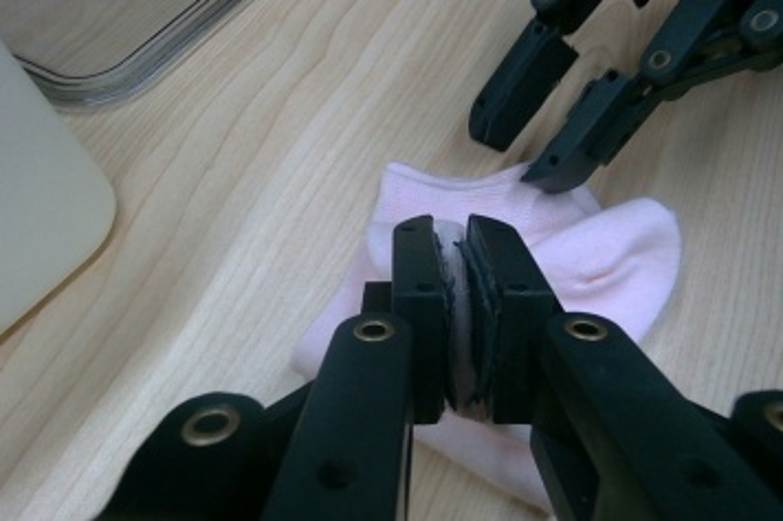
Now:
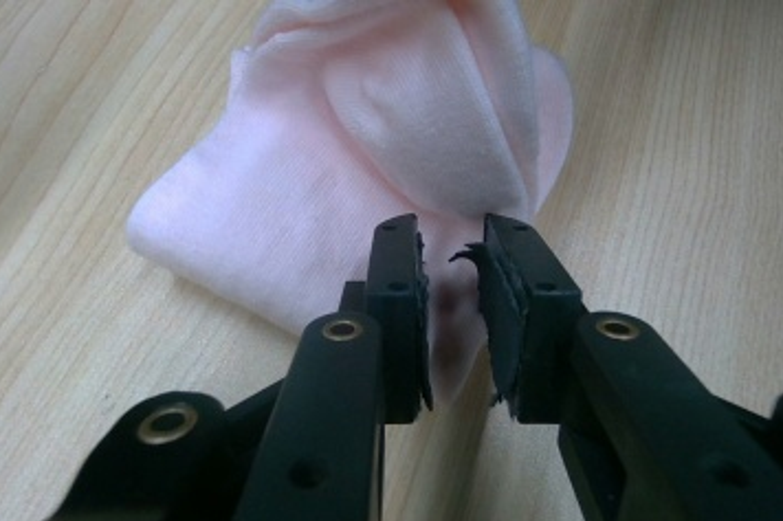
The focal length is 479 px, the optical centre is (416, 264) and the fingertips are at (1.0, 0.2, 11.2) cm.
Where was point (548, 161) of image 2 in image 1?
[650, 293]
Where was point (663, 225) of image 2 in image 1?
[748, 355]
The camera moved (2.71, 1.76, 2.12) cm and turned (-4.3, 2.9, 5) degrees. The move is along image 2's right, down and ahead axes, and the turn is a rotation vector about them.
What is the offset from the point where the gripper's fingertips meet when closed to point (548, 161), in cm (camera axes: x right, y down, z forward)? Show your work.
In image 1: (650, 293)
Lens distortion: small
Without the rotation = (650, 293) rotated by (4.3, -2.9, -5) degrees = (621, 238)
Disparity in y = 238 − 161 = 77 px
Pixels from centre = 238 − 264 = -26 px
Depth = (focal length × move down − pixels from centre × move ahead) ÷ disparity = (479 × 1.76 − (-26) × 2.12) ÷ 77 = (843.04 − (-55.12)) ÷ 77 = 898.16 ÷ 77 = 11.7 cm
Right of the camera = (x − centre x) × depth ÷ focal length = (548 − 416) × 11.7 ÷ 479 = 3.2 cm
Down from the camera = (y − centre y) × depth ÷ focal length = (161 − 264) × 11.7 ÷ 479 = -2.5 cm
Offset = (right, down, depth) − fingertips = (3.2, -2.5, 11.7) − (1.0, 0.2, 11.2) = (2.2, -2.7, 0.5) cm
Between the fingers? no
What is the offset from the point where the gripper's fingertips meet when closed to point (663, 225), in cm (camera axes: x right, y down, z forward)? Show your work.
In image 1: (748, 355)
Lens distortion: small
Without the rotation = (748, 355) rotated by (4.3, -2.9, -5) degrees = (715, 289)
Disparity in y = 289 − 225 = 64 px
Pixels from centre = 289 − 264 = 25 px
Depth = (focal length × move down − pixels from centre × move ahead) ÷ disparity = (479 × 1.76 − 25 × 2.12) ÷ 64 = (843.04 − 53) ÷ 64 = 790.04 ÷ 64 = 12.3 cm
Right of the camera = (x − centre x) × depth ÷ focal length = (663 − 416) × 12.3 ÷ 479 = 6.3 cm
Down from the camera = (y − centre y) × depth ÷ focal length = (225 − 264) × 12.3 ÷ 479 = -1.0 cm
Offset = (right, down, depth) − fingertips = (6.3, -1.0, 12.3) − (1.0, 0.2, 11.2) = (5.3, -1.2, 1.1) cm
Between the fingers? no
